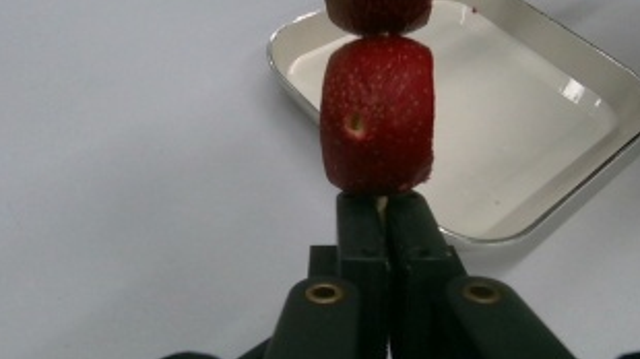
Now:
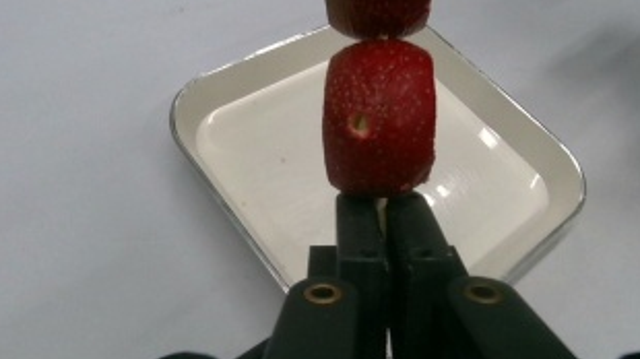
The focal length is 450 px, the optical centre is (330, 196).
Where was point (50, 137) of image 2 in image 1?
[163, 81]
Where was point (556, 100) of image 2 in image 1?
[614, 42]
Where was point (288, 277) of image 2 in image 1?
hidden
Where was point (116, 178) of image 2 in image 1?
[224, 111]
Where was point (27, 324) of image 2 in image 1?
[164, 225]
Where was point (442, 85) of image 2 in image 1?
[505, 32]
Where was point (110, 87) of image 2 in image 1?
[209, 42]
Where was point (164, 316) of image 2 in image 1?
[280, 218]
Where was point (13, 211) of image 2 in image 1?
[140, 138]
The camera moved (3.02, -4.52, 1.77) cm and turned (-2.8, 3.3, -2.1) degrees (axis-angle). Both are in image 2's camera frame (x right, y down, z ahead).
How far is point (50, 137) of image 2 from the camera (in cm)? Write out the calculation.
In image 1: (163, 81)
Lens distortion: small
Corrected for the turn = (163, 81) rotated by (2.8, -3.3, 2.1) degrees = (135, 47)
Disparity in y = 47 - 137 = -90 px
Pixels from centre = 47 - 196 = -149 px
Depth = (focal length * move down - pixels from centre * move ahead) / disparity = (450 * (-4.52) - (-149) * 1.77) / (-90) = (-2034 - (-263.73)) / (-90) = -1770.27 / (-90) = 19.7 cm
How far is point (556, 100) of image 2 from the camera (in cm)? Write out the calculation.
In image 1: (614, 42)
Lens distortion: small
Corrected for the turn = (614, 42) rotated by (2.8, -3.3, 2.1) degrees = (589, 33)
Disparity in y = 33 - 100 = -67 px
Pixels from centre = 33 - 196 = -163 px
Depth = (focal length * move down - pixels from centre * move ahead) / disparity = (450 * (-4.52) - (-163) * 1.77) / (-67) = (-2034 - (-288.51)) / (-67) = -1745.49 / (-67) = 26.1 cm
